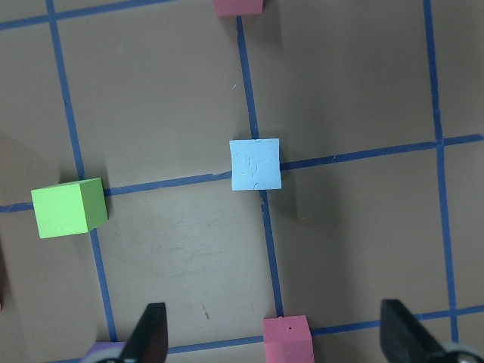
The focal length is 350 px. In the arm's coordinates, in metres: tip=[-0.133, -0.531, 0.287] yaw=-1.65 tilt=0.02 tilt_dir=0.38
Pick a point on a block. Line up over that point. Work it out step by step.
Block: pixel (68, 208)
Spot straight below the gripper: (257, 204)
Error right in the image: about -0.227 m
Error up in the image: about 0.008 m
Image right, in the arm's axes = (cos(yaw), sin(yaw)) = (cos(-1.65), sin(-1.65)) = (-0.079, -0.997)
Image up, in the arm's axes = (-sin(yaw), cos(yaw)) = (0.997, -0.079)
Move = error right * image right + error up * image up = -0.227 * (-0.079, -0.997) + 0.008 * (0.997, -0.079) = (0.026, 0.226) m
Goal = tip + move = (-0.133, -0.531) + (0.026, 0.226) = (-0.107, -0.305) m
Length of the move = sqrt(0.026^2 + 0.226^2) = 0.227 m
Lined up to begin with (within 0.02 m)? 0.227 >= 0.02, so no
